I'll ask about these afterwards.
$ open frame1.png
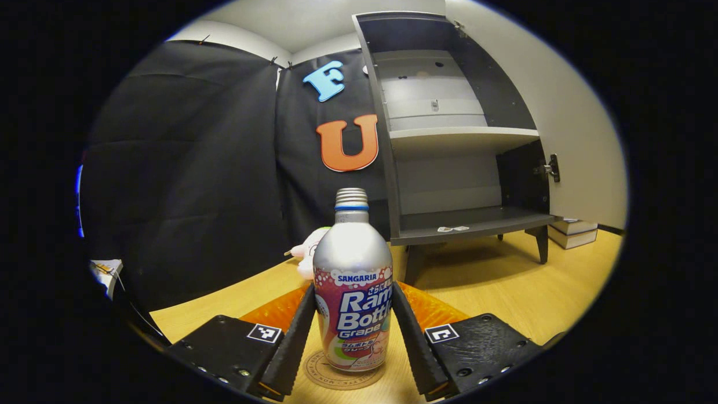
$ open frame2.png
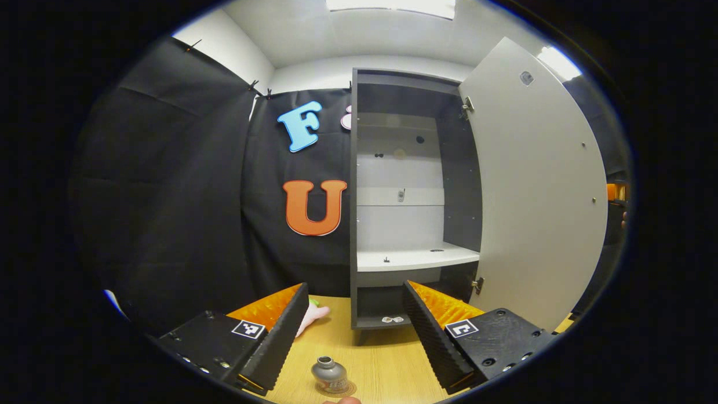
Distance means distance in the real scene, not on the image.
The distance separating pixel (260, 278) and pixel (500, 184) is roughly 41.7 in.
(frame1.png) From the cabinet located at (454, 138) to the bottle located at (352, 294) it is 12.5 in.
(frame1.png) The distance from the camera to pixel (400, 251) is 21.7 in.
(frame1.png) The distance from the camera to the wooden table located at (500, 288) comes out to 9.2 in.
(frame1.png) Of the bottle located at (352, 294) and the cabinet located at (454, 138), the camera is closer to the bottle.
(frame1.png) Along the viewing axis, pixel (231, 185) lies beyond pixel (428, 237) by 14.4 in.
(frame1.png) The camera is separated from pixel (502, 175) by 16.5 in.
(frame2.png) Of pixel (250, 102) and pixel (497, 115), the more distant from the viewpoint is pixel (250, 102).
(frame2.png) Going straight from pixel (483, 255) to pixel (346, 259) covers 21.1 in.
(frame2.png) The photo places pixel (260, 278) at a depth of 30.5 in.
